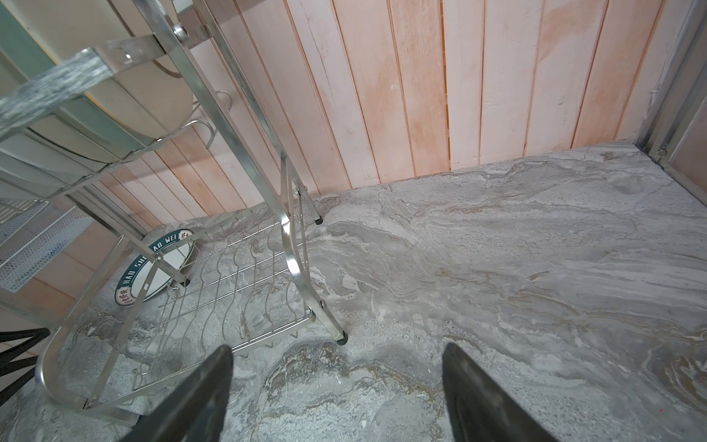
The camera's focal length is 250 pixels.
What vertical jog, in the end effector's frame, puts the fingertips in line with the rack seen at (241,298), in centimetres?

Down: 23.8 cm

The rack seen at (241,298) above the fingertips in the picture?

Yes

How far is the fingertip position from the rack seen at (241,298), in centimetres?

About 41.0 cm

